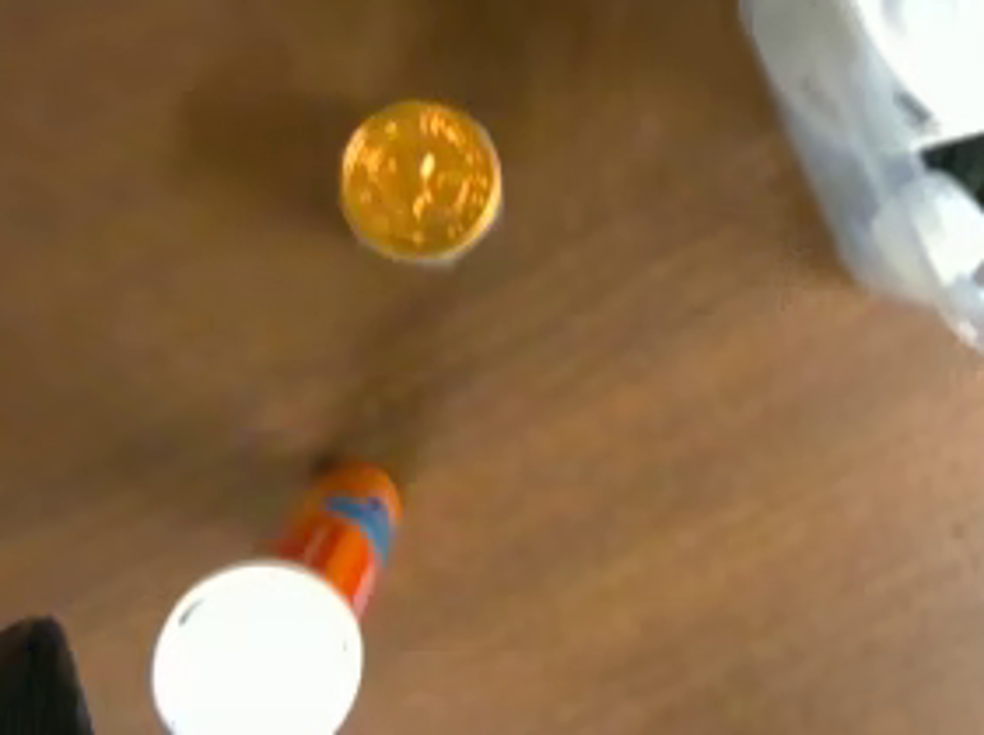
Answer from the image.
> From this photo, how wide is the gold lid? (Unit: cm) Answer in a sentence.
The true width of the gold lid is 3.8 centimeters.
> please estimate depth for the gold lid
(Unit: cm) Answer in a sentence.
The picture puts the gold lid at a depth of 28.1 centimeters.
